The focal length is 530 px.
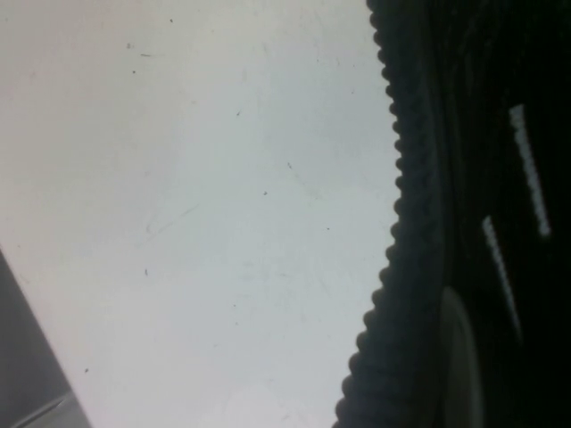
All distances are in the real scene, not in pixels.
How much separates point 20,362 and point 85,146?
141 mm

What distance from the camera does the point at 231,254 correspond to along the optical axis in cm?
35.1

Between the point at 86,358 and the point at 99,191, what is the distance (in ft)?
0.349

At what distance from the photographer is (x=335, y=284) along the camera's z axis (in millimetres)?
359

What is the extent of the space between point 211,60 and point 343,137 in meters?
0.101

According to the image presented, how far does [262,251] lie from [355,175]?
81 mm

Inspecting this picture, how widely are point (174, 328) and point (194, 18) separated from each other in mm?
203

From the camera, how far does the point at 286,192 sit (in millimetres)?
356

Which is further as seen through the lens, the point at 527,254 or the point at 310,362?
the point at 310,362

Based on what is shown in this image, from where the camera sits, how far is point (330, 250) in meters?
0.358

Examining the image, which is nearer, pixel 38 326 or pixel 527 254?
pixel 527 254

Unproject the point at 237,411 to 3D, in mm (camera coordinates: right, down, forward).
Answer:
(-26, 125, 351)

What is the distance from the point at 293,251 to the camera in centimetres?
35.6

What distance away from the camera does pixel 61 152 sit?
1.122ft

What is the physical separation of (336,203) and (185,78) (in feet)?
0.425

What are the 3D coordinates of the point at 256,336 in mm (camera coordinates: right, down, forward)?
(-14, 77, 353)

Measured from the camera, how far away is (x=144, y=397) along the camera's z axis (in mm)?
345

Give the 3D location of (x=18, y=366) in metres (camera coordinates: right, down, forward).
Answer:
(-0.162, 0.092, 0.338)

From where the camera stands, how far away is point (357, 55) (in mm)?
364

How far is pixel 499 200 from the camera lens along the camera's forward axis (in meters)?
0.101
